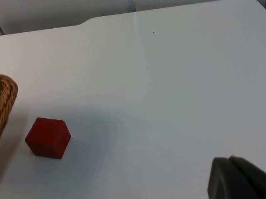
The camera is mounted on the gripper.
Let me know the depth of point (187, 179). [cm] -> About 38.1 cm
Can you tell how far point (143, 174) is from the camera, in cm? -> About 39.3 cm
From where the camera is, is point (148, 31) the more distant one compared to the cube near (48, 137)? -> Yep
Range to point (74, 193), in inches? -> About 15.1 in
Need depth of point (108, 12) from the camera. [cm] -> About 77.4 cm
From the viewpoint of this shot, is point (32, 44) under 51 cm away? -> Nope
